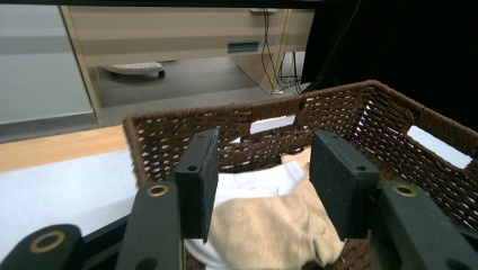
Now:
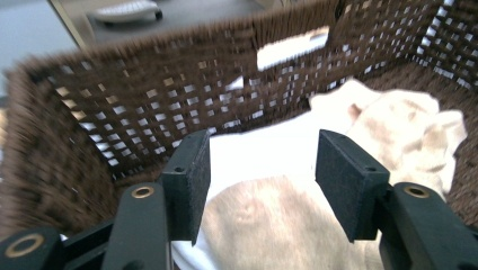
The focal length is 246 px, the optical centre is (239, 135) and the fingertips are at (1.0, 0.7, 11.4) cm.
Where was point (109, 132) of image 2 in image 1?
[154, 160]
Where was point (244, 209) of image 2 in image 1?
[235, 213]
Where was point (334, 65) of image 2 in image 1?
[298, 137]
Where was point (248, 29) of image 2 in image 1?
[248, 111]
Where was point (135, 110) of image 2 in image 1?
[174, 148]
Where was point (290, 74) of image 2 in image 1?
[269, 139]
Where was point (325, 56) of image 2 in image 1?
[292, 131]
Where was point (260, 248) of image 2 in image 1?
[243, 235]
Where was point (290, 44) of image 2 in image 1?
[271, 121]
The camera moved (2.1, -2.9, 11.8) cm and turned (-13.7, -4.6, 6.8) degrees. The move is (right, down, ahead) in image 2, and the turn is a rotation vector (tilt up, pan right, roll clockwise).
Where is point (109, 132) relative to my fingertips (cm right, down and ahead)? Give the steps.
In image 1: (154, 160)
Lens distortion: small
Corrected for the turn = (154, 160) rotated by (13.7, 4.6, -6.8) degrees = (176, 110)
Shift in x = 176 - 109 = 67 px
Pixels from centre = 176 - 239 = -63 px
Depth = (focal length * move right - pixels from centre * move ahead) / shift = (246 * 2.1 - (-63) * 11.8) / 67 = (516.6 - (-743.4)) / 67 = 1260 / 67 = 18.8 cm
Right of the camera = (x - centre x) * depth / focal length = (109 - 239) * 18.8 / 246 = -9.9 cm
Down from the camera = (y - centre y) * depth / focal length = (132 - 135) * 18.8 / 246 = -0.2 cm
Offset = (right, down, depth) - fingertips = (-9.9, -0.2, 18.8) - (1.0, 0.7, 11.4) = (-10.9, -0.9, 7.4) cm
Between the fingers? no
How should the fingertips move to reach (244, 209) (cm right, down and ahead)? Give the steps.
In image 1: (235, 213)
Lens distortion: small
Corrected for the turn = (235, 213) rotated by (13.7, 4.6, -6.8) degrees = (260, 151)
Shift in y = 151 - 209 = -58 px
Pixels from centre = 151 - 135 = 16 px
Depth = (focal length * move down - pixels from centre * move ahead) / shift = (246 * (-2.9) - 16 * 11.8) / (-58) = (-713.4 - 188.8) / (-58) = -902.2 / (-58) = 15.6 cm
Right of the camera = (x - centre x) * depth / focal length = (244 - 239) * 15.6 / 246 = 0.3 cm
Down from the camera = (y - centre y) * depth / focal length = (209 - 135) * 15.6 / 246 = 4.7 cm
Offset = (right, down, depth) - fingertips = (0.3, 4.7, 15.6) - (1.0, 0.7, 11.4) = (-0.7, 4.0, 4.2) cm
Between the fingers? no
